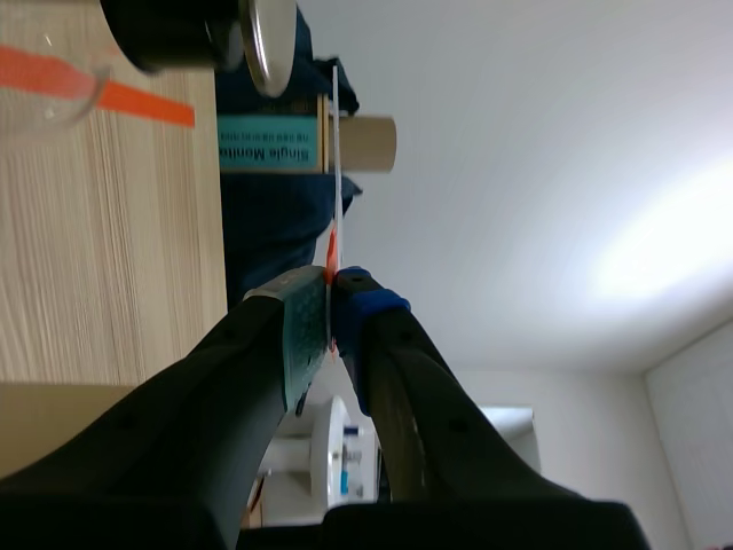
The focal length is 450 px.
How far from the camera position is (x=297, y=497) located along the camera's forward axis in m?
2.30

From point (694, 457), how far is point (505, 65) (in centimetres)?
218.7

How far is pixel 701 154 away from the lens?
3.710 feet

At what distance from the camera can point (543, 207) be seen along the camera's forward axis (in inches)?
53.15

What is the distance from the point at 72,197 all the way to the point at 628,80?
1089 mm

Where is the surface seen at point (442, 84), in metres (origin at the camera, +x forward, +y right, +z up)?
(1.005, 0.156, 0.424)

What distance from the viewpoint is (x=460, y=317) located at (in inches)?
79.87

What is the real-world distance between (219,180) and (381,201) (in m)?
0.89

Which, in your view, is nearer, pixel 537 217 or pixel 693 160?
pixel 693 160

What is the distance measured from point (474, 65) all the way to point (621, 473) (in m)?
2.33

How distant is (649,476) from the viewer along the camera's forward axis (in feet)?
7.67

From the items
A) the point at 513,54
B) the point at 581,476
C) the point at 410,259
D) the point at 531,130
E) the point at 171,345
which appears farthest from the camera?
the point at 581,476

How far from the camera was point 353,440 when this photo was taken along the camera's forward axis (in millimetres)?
2522

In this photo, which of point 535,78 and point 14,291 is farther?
point 535,78

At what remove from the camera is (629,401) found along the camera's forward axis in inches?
97.74

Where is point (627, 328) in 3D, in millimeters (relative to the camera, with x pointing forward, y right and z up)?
(2017, 1152, -253)

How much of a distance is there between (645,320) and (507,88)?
1.43 m

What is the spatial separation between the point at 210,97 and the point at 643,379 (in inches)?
109.30

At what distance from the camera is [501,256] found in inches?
62.23

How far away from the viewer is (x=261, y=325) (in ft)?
0.30

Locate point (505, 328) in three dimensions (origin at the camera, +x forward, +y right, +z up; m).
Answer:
(2.099, 0.619, -0.261)

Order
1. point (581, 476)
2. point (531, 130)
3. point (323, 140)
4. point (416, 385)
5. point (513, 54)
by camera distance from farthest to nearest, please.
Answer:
point (581, 476), point (531, 130), point (513, 54), point (323, 140), point (416, 385)

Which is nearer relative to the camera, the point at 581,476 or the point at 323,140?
the point at 323,140
